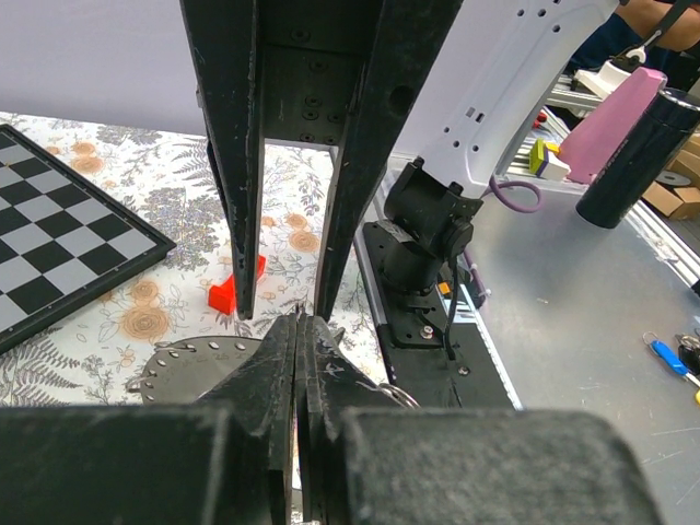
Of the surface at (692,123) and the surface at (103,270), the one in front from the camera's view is the surface at (103,270).
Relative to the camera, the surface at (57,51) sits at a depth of 24.2 inches.
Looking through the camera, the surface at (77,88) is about 25.7 inches away.
